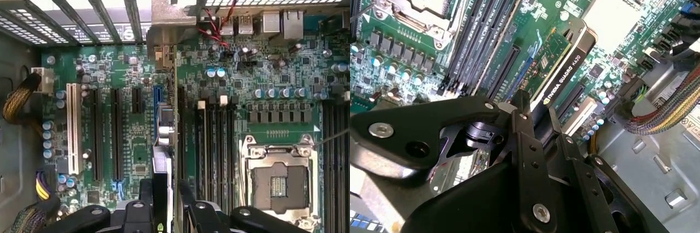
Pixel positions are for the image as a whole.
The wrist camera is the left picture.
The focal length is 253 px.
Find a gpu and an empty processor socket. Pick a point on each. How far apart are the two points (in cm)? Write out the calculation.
Gpu: pixel (162, 162), depth ≈ 15.5 cm
Empty processor socket: pixel (277, 181), depth ≈ 24.3 cm
Offset in the image plane ≈ 12.2 cm
Depth offset = 24.3 - 15.5 = 8.8 cm
Straight-line distance = √(offset in the image plane² + depth offset²) = √(12.2² + 8.8²) = 15.0 cm
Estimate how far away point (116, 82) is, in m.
0.245
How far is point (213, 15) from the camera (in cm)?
21.9
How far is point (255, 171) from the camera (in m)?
0.243
